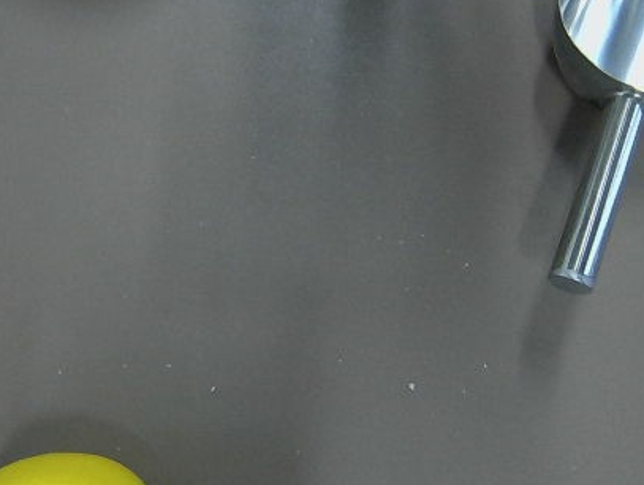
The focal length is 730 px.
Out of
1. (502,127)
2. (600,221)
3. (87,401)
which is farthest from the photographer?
(502,127)

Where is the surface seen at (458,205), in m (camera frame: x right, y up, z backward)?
(0.069, 0.019, -0.375)

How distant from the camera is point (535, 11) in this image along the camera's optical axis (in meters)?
0.392

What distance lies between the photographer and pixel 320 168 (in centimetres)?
37.7

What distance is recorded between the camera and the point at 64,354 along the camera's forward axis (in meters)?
0.361

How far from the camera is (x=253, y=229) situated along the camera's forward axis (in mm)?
372

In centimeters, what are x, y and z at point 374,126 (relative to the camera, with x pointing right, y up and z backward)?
(2.7, 6.1, -38.1)

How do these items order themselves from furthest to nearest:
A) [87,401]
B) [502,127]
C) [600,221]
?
[502,127], [87,401], [600,221]

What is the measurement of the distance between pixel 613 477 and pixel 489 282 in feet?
0.347

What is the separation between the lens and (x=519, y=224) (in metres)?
0.374

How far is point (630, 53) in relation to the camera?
0.360 meters

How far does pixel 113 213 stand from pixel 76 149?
40mm

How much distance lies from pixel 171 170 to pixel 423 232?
0.437ft

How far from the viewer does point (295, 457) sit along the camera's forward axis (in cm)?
35.5

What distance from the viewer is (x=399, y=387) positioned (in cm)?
36.1

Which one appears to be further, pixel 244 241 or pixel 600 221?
pixel 244 241

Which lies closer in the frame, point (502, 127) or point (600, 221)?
point (600, 221)

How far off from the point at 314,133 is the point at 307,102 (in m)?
0.018

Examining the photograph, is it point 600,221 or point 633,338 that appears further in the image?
point 633,338

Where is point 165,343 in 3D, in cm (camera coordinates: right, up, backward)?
(-7.8, -5.0, -36.3)

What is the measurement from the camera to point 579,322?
1.206 ft

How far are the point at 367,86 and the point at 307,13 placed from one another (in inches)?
2.06
